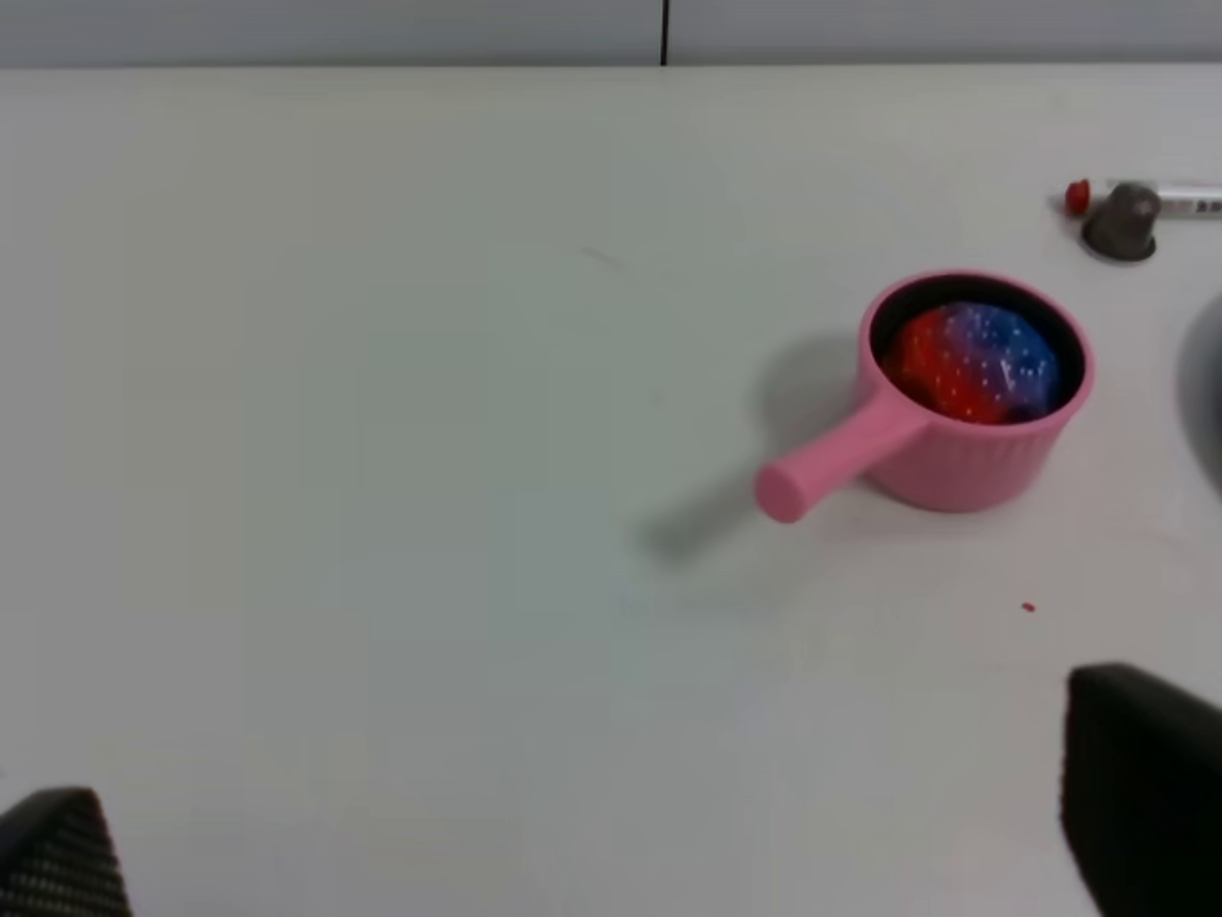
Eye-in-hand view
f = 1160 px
Question: how wide would u say the ball is
[cm]
Answer: About 6.5cm.

Question: In this picture, how far from the camera is the ball in cm?
Answer: About 44.3cm.

Question: I'd like the distance from the camera to the pan. [cm]
Answer: About 44.0cm.

